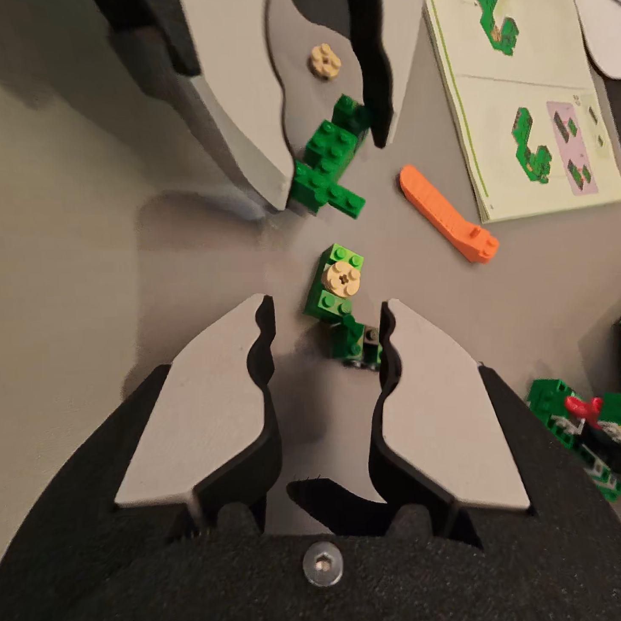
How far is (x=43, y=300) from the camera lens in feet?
0.404

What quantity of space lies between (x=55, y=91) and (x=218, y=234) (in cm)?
7.5

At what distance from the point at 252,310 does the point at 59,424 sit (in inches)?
2.98

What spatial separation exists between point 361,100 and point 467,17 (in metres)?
0.120

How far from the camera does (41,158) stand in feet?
0.428

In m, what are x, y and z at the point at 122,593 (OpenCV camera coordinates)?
(-0.025, 0.038, 0.046)

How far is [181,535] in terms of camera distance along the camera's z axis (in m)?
0.059

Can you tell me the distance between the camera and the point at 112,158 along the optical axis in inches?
5.49

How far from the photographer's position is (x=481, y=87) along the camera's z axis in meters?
0.230

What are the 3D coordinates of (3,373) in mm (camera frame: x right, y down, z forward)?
(-99, 21, 115)

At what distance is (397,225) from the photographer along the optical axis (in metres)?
0.188

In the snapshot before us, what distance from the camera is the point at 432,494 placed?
0.061 metres

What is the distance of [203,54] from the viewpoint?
0.096 metres

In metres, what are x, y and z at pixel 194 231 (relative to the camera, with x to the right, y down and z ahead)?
(-0.047, -0.032, 0.146)

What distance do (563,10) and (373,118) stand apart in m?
0.279

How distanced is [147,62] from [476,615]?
0.655 ft

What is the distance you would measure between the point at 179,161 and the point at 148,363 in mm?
84

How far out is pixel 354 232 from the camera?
17.6cm
